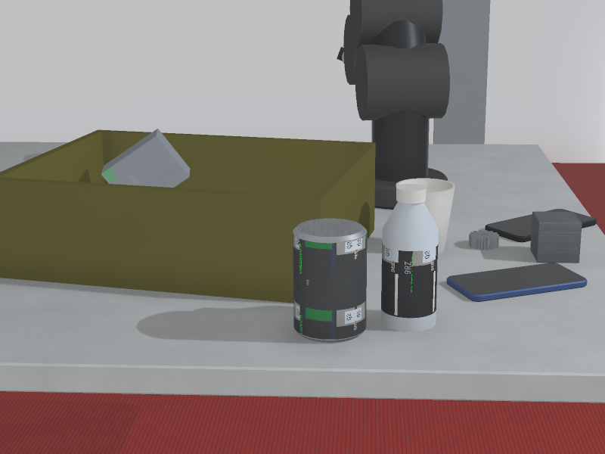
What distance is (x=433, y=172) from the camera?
1595 mm

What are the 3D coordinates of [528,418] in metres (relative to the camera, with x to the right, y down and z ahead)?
(0.595, 0.503, 2.775)

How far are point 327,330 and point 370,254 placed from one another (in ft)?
0.97

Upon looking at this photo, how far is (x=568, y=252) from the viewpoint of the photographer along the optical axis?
1.28 m

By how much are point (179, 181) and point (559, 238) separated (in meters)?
0.50

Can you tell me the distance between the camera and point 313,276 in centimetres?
103.4

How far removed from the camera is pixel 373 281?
123.0 centimetres

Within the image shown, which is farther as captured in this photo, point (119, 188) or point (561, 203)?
point (561, 203)

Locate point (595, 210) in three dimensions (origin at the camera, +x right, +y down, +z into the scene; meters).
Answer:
(1.308, -0.073, 4.718)

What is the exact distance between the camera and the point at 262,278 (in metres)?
1.16

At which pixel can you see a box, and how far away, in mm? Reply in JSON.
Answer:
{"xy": [147, 164], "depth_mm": 1395}

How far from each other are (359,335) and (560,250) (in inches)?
13.49

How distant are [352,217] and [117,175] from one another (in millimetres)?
331

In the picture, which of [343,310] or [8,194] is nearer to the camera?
[343,310]

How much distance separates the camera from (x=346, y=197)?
1247 millimetres

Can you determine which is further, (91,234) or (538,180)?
(538,180)

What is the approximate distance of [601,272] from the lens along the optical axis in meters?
1.25

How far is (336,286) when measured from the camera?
3.389 feet

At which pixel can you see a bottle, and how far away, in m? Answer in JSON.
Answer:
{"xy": [409, 263], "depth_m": 1.059}
